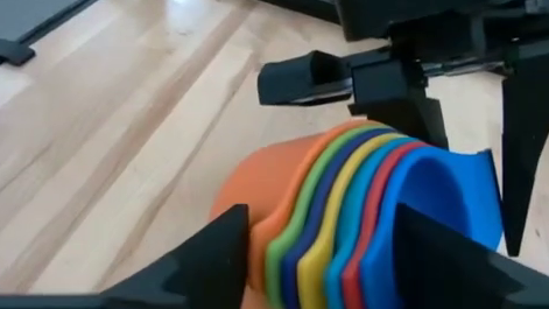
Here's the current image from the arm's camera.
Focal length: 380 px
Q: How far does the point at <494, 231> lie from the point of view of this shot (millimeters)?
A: 138mm.
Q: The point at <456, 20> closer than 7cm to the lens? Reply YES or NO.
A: NO.
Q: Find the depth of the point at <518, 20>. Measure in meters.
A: 0.140m.
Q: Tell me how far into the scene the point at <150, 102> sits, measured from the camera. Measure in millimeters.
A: 380mm.
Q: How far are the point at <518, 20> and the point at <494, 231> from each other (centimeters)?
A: 7.9cm.
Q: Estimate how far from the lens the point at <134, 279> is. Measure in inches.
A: 2.5in.
